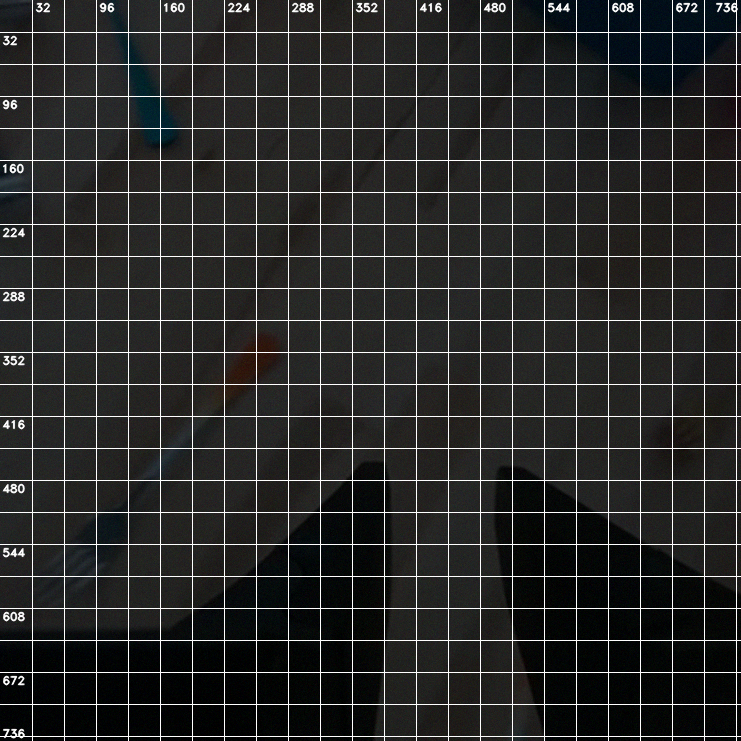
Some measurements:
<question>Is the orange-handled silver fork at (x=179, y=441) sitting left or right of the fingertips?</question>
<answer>Left!</answer>
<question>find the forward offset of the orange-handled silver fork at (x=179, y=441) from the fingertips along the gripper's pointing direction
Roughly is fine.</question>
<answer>About 9 inches along the axis.</answer>
